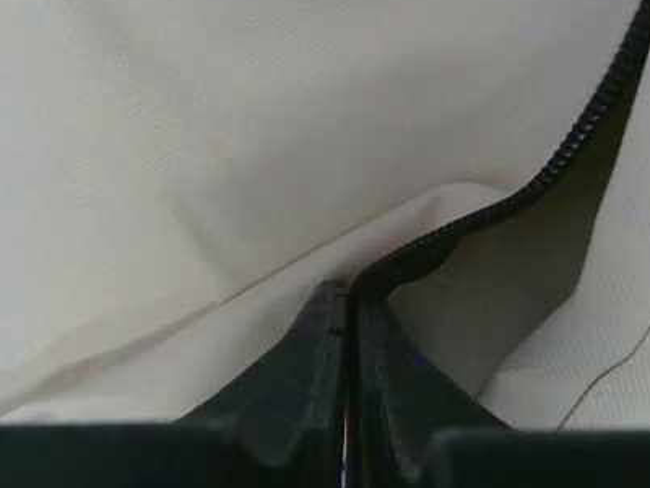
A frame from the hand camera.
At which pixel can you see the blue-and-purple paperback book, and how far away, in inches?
Blue-and-purple paperback book not visible.
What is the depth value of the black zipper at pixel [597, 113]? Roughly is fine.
5 inches.
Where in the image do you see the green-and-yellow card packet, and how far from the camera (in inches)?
No green-and-yellow card packet in view.
